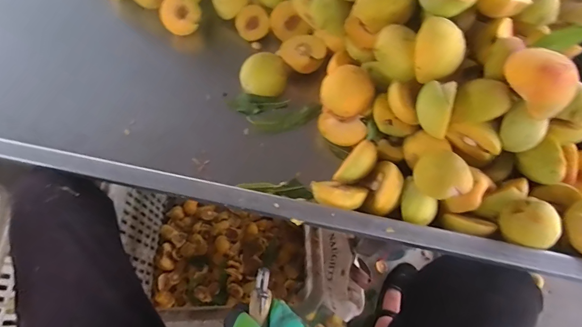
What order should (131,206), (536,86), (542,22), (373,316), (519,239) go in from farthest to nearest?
(131,206)
(373,316)
(542,22)
(519,239)
(536,86)

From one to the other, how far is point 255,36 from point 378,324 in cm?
49.5

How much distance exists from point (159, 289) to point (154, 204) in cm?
18.1

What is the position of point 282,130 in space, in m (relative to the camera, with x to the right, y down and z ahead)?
(-0.012, -0.046, 0.478)

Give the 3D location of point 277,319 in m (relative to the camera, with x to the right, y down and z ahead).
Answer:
(-0.014, 0.155, 0.346)

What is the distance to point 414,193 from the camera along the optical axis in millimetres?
377

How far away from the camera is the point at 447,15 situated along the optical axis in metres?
0.374

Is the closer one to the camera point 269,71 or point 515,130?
point 515,130

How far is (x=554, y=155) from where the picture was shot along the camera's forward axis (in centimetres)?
36.4

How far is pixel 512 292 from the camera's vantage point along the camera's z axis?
16.13 inches

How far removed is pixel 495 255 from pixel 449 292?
154 millimetres

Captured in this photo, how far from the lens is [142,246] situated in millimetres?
695

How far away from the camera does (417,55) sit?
1.210 ft

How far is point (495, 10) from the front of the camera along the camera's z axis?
379 mm

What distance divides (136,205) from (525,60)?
2.126 feet

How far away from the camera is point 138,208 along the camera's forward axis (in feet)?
2.227

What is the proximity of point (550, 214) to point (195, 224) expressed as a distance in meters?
0.679

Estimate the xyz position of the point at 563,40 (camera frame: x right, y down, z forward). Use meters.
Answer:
(0.304, -0.138, 0.390)

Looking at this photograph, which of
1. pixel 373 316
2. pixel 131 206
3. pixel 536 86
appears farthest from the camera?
pixel 131 206

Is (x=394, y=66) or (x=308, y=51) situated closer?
(x=394, y=66)

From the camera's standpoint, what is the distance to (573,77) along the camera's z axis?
0.322m

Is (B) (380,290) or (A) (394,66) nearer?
(A) (394,66)

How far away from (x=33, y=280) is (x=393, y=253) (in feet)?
1.638
